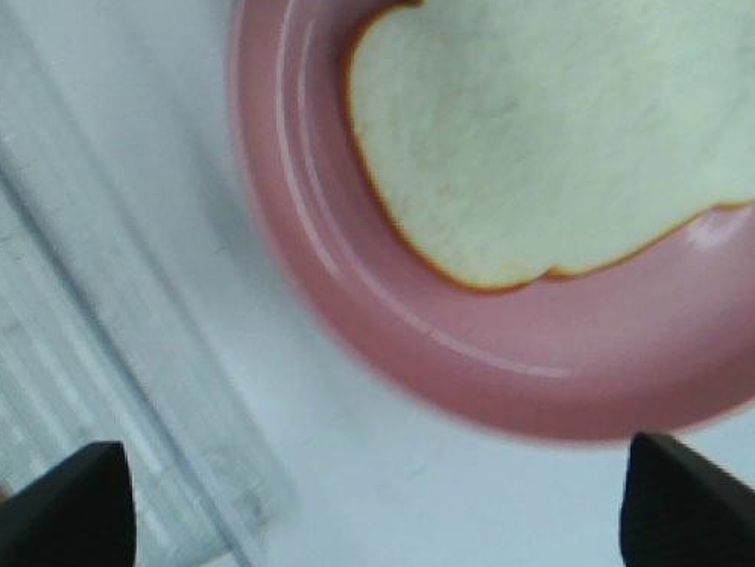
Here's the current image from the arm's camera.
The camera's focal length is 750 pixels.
From the lens, the plate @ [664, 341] is about 25 centimeters away.
The left/right displacement of the plate relative to the tool tip is 10 centimeters to the right.
